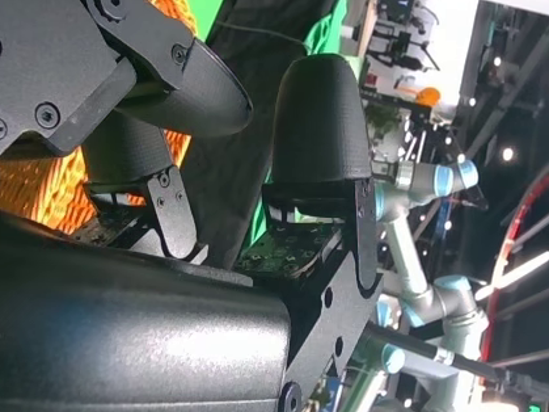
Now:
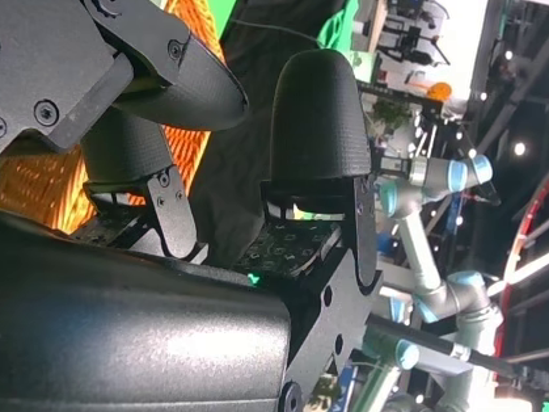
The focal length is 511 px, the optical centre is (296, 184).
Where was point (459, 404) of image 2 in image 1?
[444, 408]
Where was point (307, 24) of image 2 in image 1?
[294, 27]
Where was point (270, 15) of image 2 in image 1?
[258, 18]
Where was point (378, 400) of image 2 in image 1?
[363, 404]
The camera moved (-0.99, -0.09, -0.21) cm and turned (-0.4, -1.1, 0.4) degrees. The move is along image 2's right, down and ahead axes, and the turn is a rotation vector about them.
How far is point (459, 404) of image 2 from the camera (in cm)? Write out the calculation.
In image 1: (444, 408)
Lens distortion: small
Corrected for the turn = (444, 408) rotated by (0.4, 1.1, -0.4) degrees = (456, 404)
Parallax in x = 456 - 459 = -3 px, too small to triangulate
Depth by eye ≈ 166.5 cm
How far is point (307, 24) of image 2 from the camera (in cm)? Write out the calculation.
In image 1: (294, 27)
Lens distortion: small
Corrected for the turn = (294, 27) rotated by (0.4, 1.1, -0.4) degrees = (303, 23)
Parallax in x = 303 - 307 = -4 px, too small to triangulate
Depth by eye ≈ 141.9 cm
